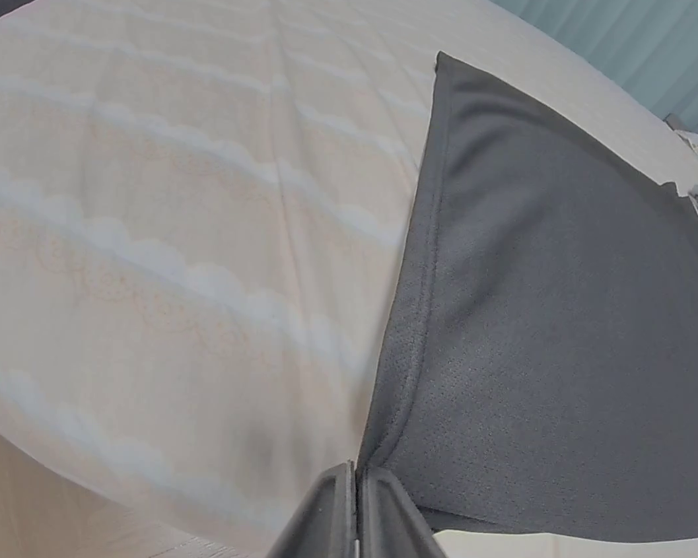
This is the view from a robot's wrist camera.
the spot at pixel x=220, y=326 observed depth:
13 centimetres
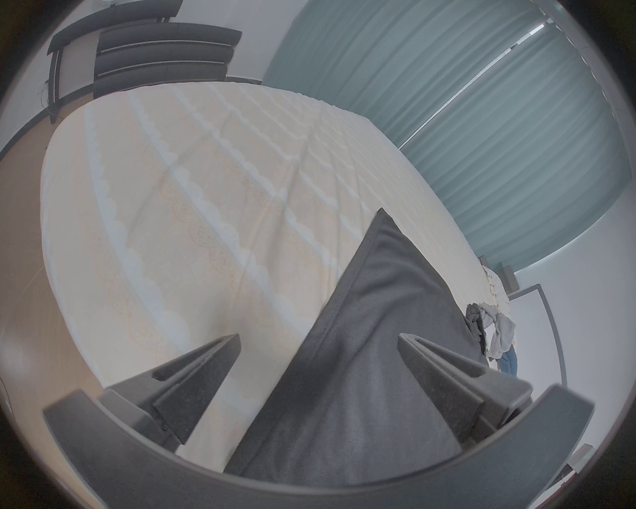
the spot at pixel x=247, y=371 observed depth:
10 centimetres
